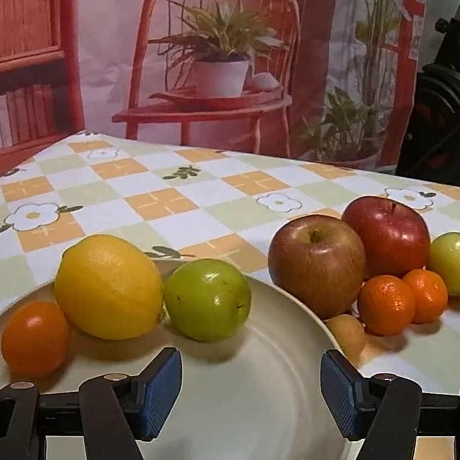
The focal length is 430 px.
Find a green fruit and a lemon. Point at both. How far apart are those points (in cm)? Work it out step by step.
Green fruit: pixel (208, 292), depth ≈ 23.5 cm
Lemon: pixel (108, 287), depth ≈ 22.2 cm
Difference in the image plane ≈ 5.3 cm
Depth difference = 23.5 − 22.2 = 1.3 cm
Straight-line distance = √(difference in the image plane² + depth difference²) = √(5.3² + 1.3²) = 5.5 cm
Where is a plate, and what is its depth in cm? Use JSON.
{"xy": [258, 442], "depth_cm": 19.8}
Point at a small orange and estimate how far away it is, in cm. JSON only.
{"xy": [34, 338], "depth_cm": 20.4}
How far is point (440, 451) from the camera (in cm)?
19.5
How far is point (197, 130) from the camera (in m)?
0.97
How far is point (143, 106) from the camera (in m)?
0.87
